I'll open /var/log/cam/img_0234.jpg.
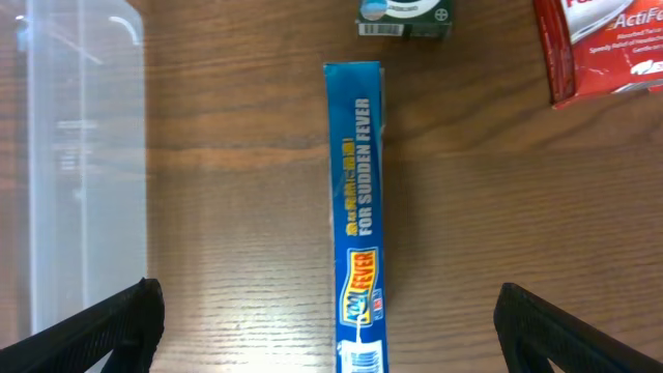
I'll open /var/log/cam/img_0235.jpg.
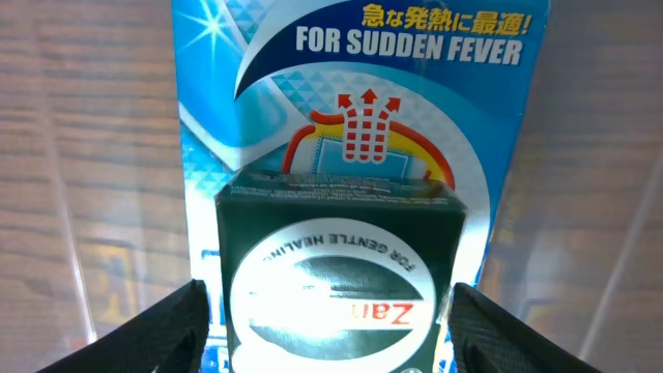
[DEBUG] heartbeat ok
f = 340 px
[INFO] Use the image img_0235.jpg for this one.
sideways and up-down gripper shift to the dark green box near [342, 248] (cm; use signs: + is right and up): (0.4, 2.2)
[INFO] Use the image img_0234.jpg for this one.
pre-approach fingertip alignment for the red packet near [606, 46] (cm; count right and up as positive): (16.6, 6.4)
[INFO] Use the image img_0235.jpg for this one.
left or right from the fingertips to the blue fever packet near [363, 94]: right
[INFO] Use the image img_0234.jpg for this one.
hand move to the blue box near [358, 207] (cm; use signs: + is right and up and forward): (1.2, 0.2, 5.5)
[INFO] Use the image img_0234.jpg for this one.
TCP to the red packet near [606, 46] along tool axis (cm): 14.6
